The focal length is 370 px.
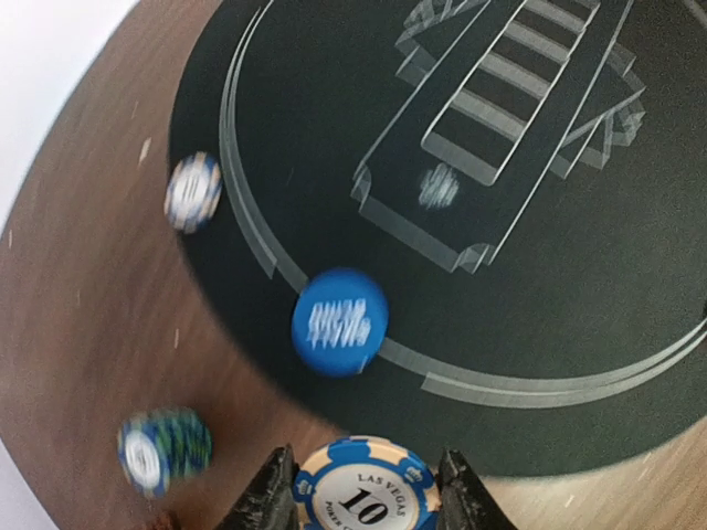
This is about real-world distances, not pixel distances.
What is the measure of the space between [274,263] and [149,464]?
0.132 meters

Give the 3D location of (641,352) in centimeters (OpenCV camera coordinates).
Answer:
(15.0, 4.1, 16.0)

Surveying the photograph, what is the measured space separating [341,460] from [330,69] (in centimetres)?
21.9

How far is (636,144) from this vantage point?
0.563ft

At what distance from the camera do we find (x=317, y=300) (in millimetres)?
191

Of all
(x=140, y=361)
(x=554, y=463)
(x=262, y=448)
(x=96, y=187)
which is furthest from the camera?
(x=96, y=187)

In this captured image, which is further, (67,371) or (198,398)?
(67,371)

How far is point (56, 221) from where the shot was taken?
24.9 centimetres

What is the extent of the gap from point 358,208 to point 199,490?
0.204 m

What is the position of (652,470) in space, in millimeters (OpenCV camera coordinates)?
(167, 113, 150)

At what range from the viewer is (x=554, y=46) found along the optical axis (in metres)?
0.187

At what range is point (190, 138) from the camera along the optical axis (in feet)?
0.735

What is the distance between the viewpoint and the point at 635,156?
0.562ft

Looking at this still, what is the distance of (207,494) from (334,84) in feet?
0.891

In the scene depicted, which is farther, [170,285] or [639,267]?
[170,285]

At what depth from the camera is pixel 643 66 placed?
0.174m

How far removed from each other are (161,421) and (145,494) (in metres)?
0.088

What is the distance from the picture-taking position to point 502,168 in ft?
0.608

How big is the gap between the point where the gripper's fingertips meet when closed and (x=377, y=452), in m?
0.016

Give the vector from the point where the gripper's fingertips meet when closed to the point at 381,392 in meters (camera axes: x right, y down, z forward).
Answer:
(0.008, 0.006, 0.091)

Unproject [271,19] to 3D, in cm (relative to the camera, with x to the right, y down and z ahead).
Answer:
(-6.9, -19.2, 22.7)

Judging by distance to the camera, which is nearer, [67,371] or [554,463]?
[554,463]

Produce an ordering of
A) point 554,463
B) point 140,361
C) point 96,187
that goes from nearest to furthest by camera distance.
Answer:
point 554,463 < point 140,361 < point 96,187

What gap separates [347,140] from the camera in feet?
0.666

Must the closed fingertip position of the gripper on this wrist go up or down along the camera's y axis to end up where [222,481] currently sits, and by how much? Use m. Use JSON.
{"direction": "down", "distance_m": 0.075}

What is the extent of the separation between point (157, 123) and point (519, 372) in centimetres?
29.4

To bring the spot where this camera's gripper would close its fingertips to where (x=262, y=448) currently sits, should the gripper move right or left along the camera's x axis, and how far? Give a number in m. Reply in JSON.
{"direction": "left", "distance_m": 0.059}
